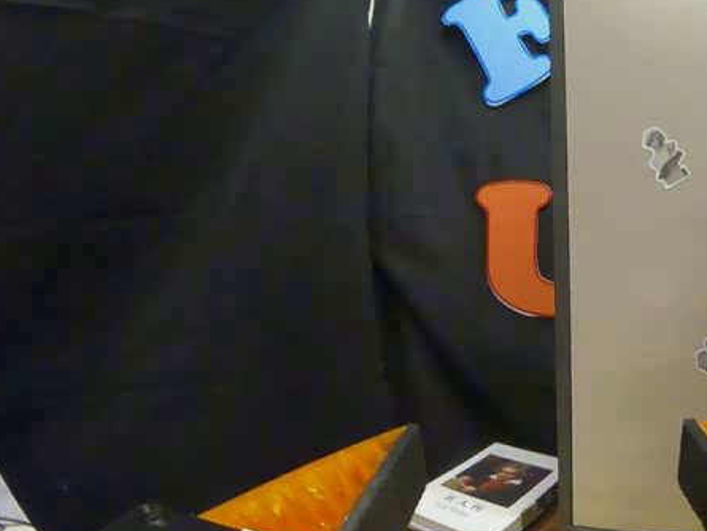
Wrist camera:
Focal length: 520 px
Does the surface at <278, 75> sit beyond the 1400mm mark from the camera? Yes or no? no
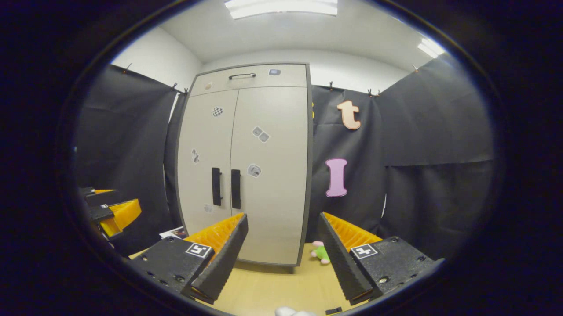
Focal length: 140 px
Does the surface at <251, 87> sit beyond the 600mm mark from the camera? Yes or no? no
